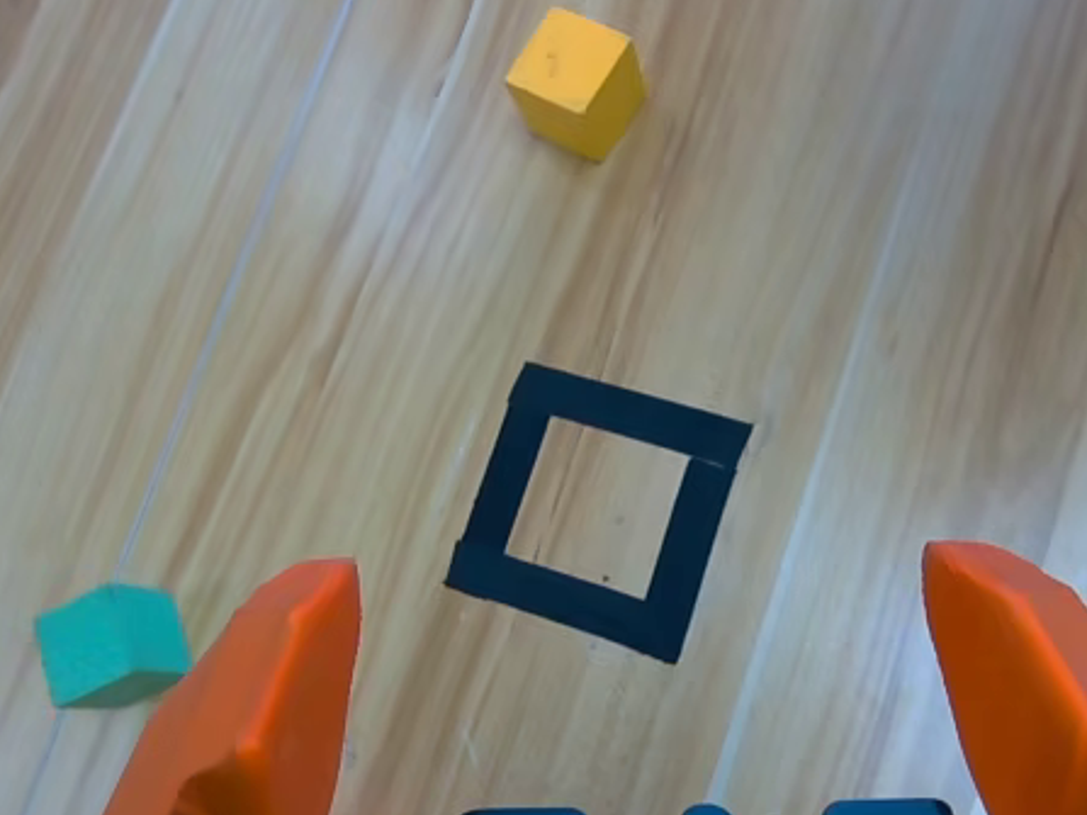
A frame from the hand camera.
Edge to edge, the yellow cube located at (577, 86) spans five centimetres.
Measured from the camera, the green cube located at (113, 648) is thirty-nine centimetres away.
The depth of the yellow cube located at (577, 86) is thirty-nine centimetres.
